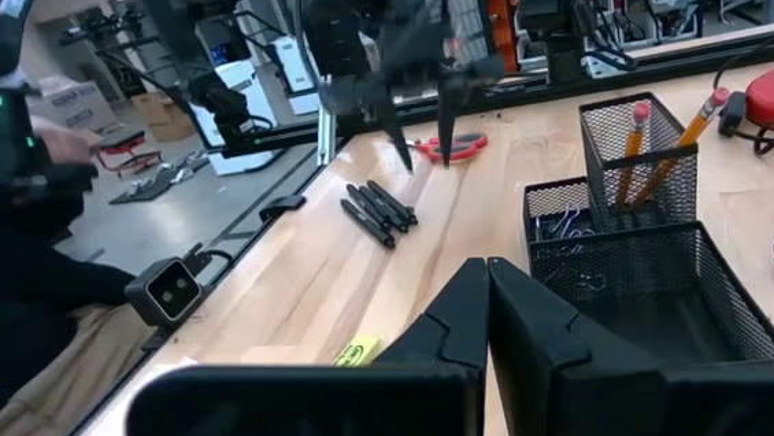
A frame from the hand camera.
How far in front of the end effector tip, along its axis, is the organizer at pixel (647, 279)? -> 0.161 m
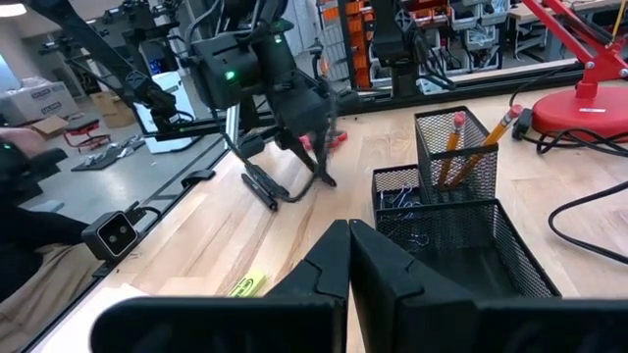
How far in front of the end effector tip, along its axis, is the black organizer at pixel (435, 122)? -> 0.224 m
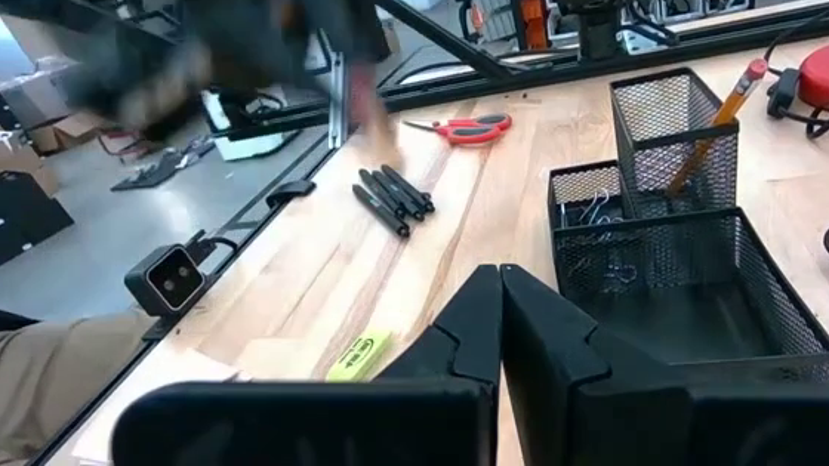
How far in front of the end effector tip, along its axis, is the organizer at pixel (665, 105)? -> 0.232 m
